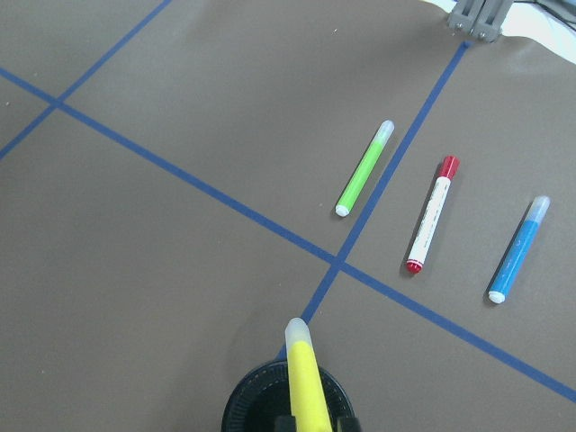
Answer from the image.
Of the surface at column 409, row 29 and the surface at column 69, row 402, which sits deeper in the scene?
the surface at column 409, row 29
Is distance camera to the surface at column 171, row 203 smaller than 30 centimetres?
no
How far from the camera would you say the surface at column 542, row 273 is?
42.3 centimetres
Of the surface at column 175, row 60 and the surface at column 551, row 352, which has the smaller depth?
the surface at column 551, row 352
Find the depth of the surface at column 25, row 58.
55.7 centimetres
